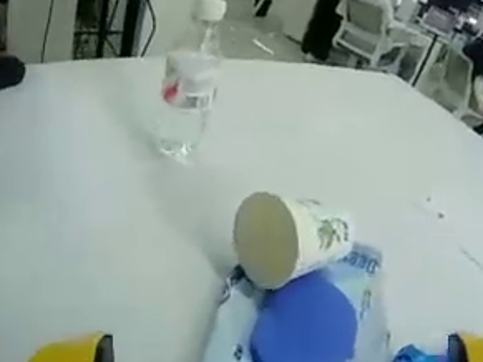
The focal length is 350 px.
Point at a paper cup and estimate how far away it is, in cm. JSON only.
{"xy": [289, 238], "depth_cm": 23.4}
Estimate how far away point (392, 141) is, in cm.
61.8
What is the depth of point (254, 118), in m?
0.516
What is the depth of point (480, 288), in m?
0.369
